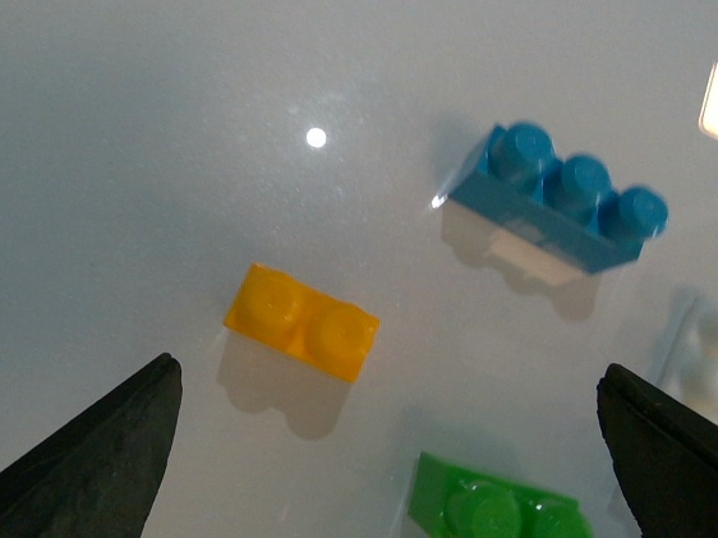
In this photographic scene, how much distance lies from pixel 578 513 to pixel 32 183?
29.3 centimetres

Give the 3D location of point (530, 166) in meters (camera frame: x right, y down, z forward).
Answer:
(0.079, -0.047, 0.238)

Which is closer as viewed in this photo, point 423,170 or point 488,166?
point 488,166

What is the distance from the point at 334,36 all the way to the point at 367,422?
0.731 ft

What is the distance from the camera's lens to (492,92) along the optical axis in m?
0.317

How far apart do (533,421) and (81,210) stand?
0.844 feet

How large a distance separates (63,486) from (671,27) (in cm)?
44.5

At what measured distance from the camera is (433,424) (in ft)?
0.852

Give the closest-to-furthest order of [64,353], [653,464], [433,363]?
1. [653,464]
2. [64,353]
3. [433,363]

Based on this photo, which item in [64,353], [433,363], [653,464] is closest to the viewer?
[653,464]

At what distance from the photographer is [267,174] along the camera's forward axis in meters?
0.274

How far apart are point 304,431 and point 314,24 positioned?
23.3 cm

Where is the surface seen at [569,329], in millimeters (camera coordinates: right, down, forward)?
(117, 34, 288)

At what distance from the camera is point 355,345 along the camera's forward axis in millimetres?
203

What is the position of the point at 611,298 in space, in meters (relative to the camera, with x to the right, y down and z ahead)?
(0.145, 0.017, 0.298)

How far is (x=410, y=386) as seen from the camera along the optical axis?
10.30 inches

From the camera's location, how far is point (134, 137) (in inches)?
10.43

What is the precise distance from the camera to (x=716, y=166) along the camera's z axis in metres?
0.340

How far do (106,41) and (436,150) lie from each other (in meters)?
0.194

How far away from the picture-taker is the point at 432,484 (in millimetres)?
228

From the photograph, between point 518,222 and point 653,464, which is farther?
point 518,222

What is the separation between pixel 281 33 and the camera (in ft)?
0.981
